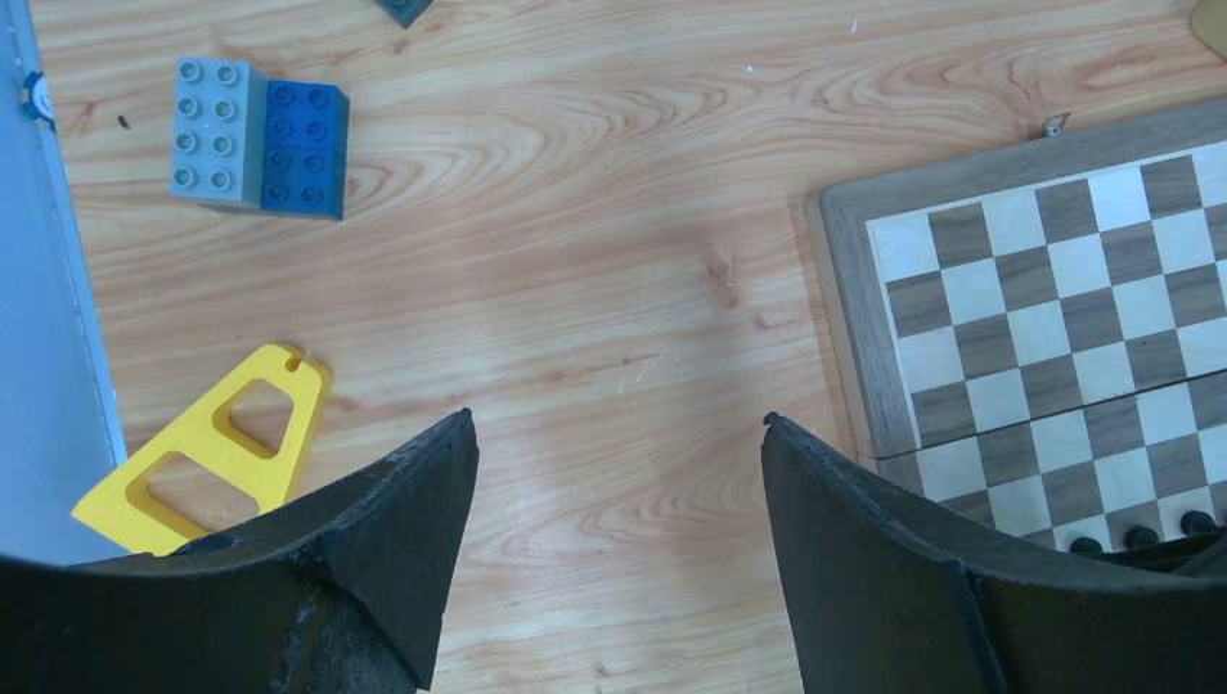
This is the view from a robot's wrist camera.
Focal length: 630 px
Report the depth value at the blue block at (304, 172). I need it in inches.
The depth is 12.0 inches.
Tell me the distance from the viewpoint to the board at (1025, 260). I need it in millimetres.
That's 328 millimetres.
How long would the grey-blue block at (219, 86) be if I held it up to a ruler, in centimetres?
Around 6.6 centimetres long.
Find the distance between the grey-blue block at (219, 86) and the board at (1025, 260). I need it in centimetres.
My estimate is 40.7 centimetres.
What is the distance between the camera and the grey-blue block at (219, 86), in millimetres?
The depth is 285 millimetres.
